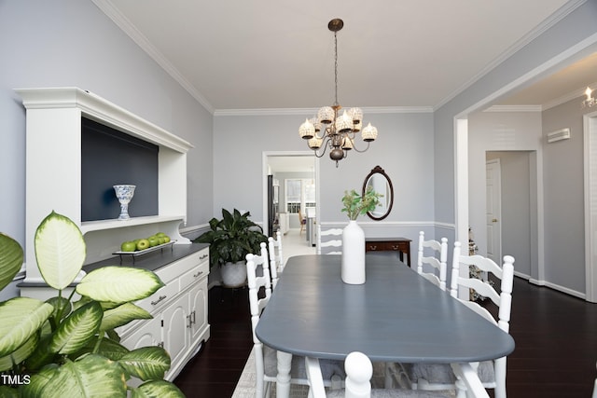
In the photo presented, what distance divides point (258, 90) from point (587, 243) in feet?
15.5

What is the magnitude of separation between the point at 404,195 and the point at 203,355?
3499mm

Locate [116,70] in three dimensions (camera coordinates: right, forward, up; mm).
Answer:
(-1432, 2066, 1011)

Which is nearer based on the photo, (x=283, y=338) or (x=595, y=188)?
(x=283, y=338)

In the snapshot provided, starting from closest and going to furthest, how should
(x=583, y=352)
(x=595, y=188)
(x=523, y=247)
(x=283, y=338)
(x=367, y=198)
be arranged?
(x=283, y=338)
(x=367, y=198)
(x=583, y=352)
(x=595, y=188)
(x=523, y=247)

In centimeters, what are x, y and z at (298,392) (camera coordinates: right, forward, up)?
(0, 187, -138)

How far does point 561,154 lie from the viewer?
3793 millimetres

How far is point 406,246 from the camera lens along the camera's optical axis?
12.3 feet

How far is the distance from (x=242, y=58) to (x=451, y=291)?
279 centimetres

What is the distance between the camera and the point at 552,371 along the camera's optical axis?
2057 millimetres

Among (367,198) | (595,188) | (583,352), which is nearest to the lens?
(367,198)

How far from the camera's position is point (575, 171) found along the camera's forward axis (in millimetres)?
3588

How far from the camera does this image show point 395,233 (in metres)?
4.23

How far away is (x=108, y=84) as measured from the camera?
1988 mm

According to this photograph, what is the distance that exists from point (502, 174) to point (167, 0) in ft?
18.4

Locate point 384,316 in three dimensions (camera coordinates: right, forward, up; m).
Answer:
(0.40, 1.21, -0.54)

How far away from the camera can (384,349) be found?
94 cm

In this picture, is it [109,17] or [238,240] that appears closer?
[109,17]

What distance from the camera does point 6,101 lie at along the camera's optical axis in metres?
1.33

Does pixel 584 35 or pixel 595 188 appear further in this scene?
pixel 595 188

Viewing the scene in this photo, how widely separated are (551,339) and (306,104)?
388 cm

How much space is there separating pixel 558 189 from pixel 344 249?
4.10m

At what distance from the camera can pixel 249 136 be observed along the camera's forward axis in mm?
4250
